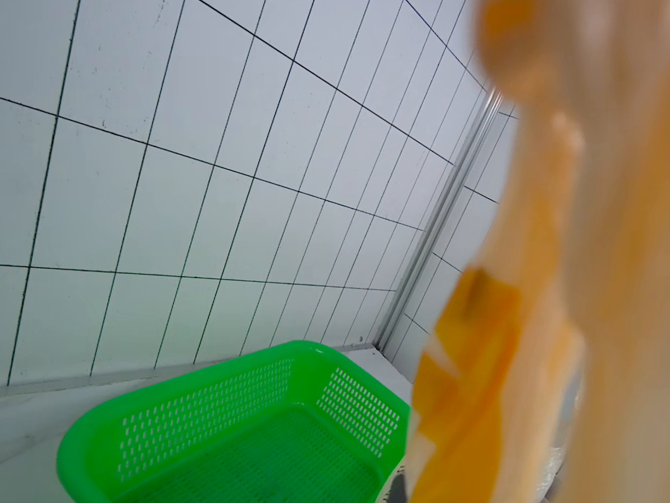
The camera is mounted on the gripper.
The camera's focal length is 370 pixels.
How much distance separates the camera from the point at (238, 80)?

20.0in.

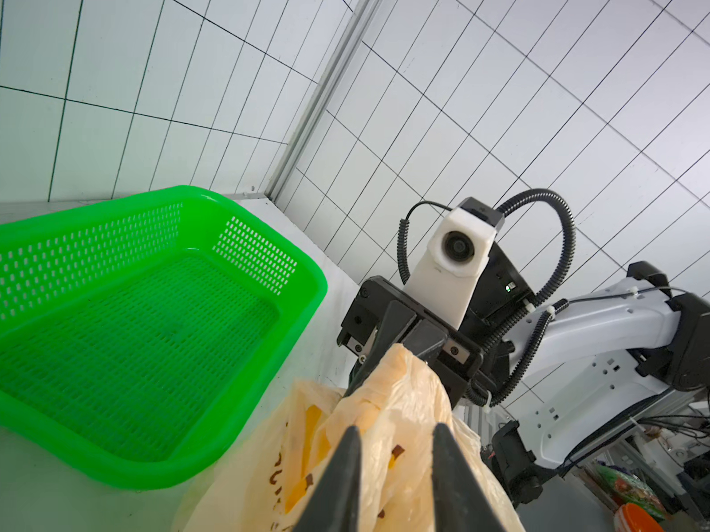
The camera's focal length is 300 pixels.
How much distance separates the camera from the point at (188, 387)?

14.6in.

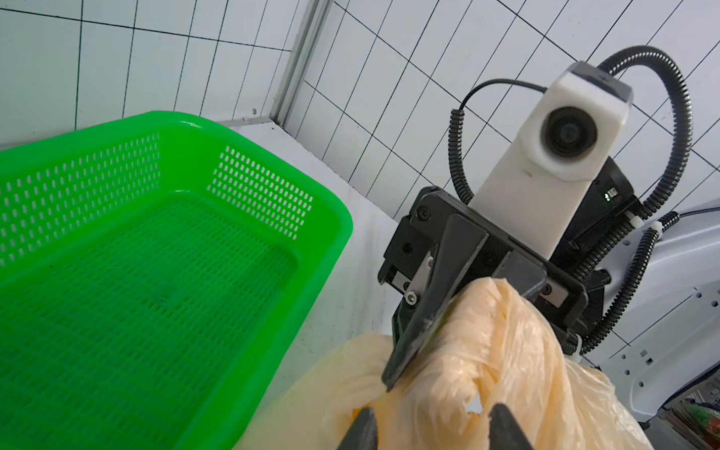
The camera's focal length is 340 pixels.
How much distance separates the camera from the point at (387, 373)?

4.5in.

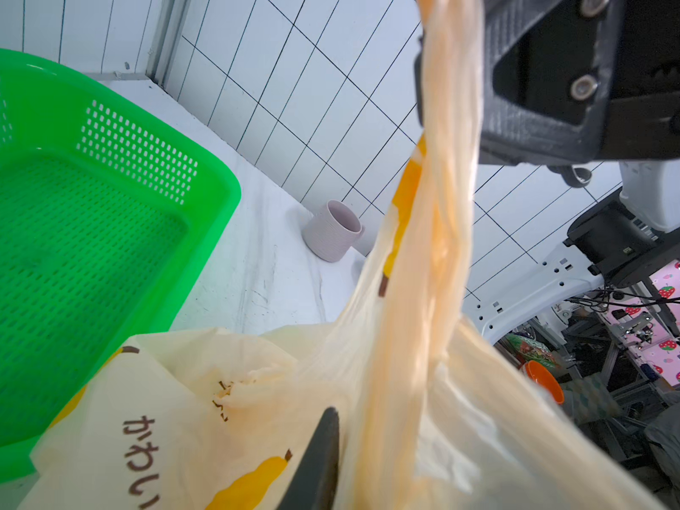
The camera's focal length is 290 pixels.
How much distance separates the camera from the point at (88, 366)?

10.8in.

